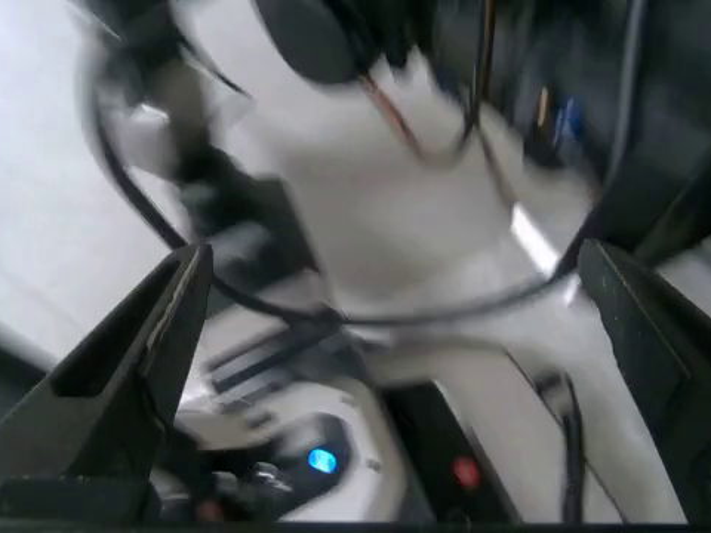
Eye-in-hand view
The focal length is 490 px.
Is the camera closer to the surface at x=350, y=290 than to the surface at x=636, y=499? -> nope
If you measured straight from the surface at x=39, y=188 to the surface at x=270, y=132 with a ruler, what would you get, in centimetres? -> 38 cm
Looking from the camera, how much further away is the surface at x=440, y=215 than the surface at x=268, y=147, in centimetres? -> 20 cm
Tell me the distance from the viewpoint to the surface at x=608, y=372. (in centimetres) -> 77 cm
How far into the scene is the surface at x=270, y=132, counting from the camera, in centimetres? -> 74 cm
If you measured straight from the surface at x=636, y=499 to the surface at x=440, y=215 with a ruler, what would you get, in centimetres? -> 56 cm
